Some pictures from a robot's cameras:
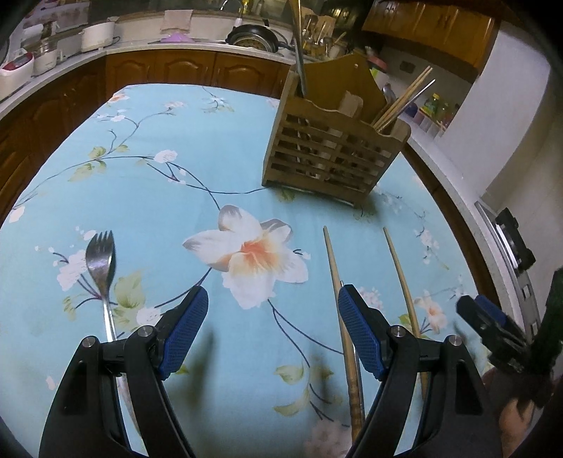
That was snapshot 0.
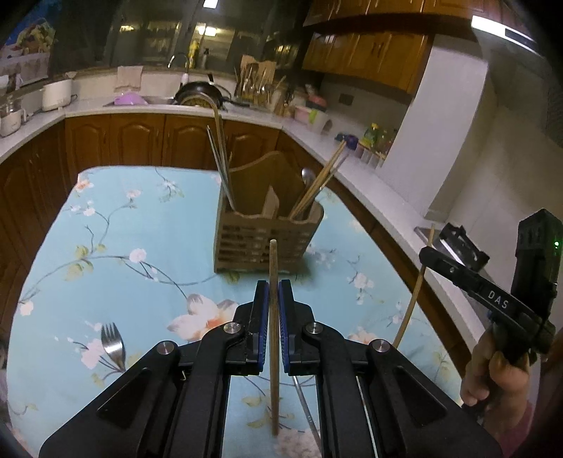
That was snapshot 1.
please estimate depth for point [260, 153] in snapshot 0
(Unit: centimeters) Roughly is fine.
30
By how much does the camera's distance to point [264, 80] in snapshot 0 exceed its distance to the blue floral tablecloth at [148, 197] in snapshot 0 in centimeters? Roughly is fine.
80
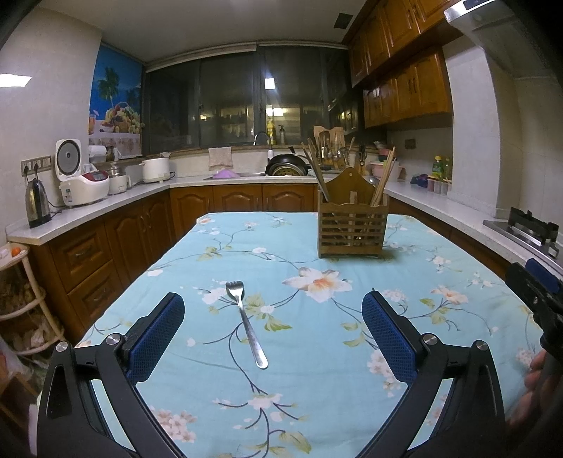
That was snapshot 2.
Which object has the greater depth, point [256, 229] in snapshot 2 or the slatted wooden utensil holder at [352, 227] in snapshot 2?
point [256, 229] in snapshot 2
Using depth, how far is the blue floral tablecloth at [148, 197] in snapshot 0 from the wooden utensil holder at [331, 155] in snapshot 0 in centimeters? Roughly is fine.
21
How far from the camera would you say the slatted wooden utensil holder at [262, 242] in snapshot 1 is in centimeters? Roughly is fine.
32
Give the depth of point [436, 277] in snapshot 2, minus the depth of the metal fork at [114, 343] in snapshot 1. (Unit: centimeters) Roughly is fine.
14
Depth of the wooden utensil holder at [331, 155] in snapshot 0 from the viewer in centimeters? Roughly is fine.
23
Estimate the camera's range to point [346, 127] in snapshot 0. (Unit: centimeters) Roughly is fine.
20
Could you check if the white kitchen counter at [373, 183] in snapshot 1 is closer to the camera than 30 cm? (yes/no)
no
